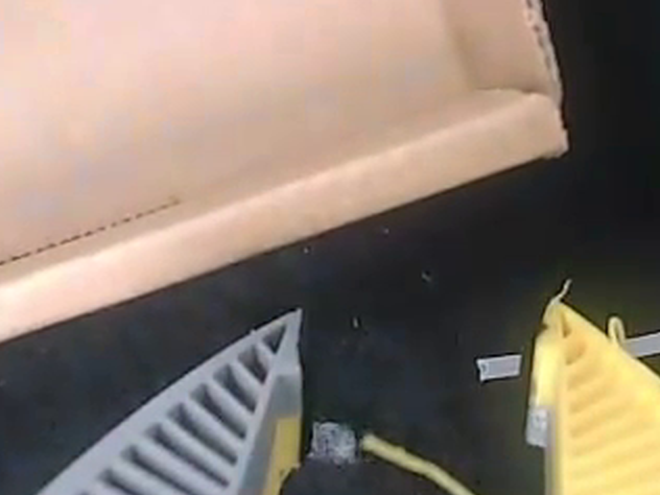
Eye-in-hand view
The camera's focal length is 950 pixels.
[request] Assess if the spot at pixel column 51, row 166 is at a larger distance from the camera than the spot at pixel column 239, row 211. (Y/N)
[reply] Y
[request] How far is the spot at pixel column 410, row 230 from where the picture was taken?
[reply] The depth of the spot at pixel column 410, row 230 is 16.2 cm.
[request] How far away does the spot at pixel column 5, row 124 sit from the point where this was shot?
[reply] The camera depth at the spot at pixel column 5, row 124 is 16.7 cm.
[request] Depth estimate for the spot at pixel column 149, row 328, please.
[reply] From where the picture was taken, the spot at pixel column 149, row 328 is about 16.8 cm away.
